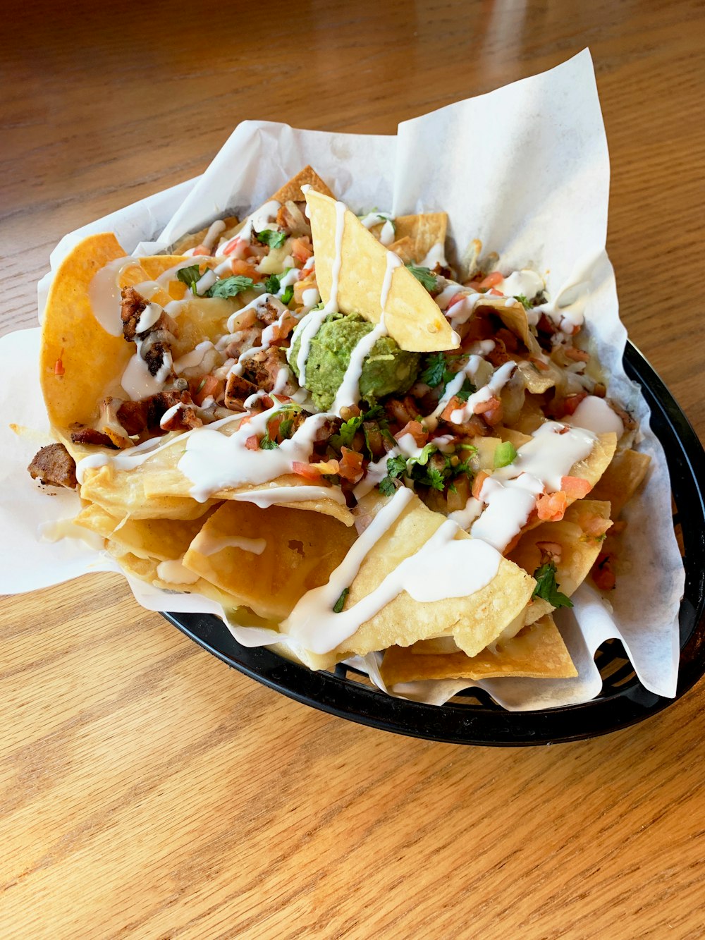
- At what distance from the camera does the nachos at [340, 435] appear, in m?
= 0.430
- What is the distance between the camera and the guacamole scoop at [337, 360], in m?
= 0.430
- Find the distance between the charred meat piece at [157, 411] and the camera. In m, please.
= 0.449
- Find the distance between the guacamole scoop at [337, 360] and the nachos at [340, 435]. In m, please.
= 0.028
